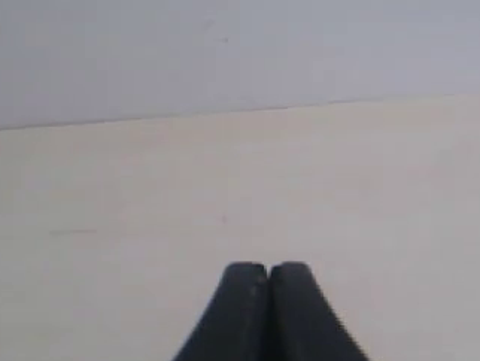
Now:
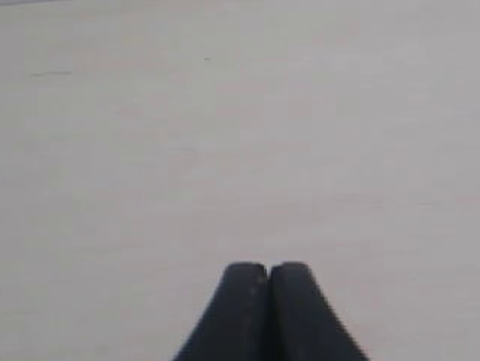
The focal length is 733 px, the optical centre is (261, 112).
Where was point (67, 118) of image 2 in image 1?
[86, 305]
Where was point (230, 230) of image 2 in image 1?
out of view
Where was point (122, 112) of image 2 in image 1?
[140, 301]
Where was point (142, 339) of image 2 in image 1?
out of view
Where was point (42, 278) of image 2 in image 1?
out of view
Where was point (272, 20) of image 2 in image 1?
[289, 173]
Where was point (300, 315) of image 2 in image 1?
on the gripper
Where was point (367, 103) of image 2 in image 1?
[378, 305]
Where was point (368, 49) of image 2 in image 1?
[382, 226]
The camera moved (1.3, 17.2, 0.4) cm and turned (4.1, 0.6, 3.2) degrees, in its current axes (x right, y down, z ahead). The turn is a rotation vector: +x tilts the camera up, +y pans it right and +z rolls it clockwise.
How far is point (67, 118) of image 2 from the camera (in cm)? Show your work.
In image 1: (86, 305)
Lens distortion: small
Corrected for the turn = (86, 305) rotated by (-4.1, -0.6, -3.2) degrees = (87, 373)
Shift in y = 373 - 118 = 255 px
Pixels from centre = 373 - 112 = 261 px
Depth = (focal length × move down - pixels from centre × move ahead) / shift = (733 × 17.2 - 261 × 0.4) / 255 = (12607.6 - 104.4) / 255 = 12503.2 / 255 = 49.0 cm
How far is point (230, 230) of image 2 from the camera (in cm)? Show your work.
In image 1: out of view, so can't triangulate
Depth by eye ≈ 39.4 cm
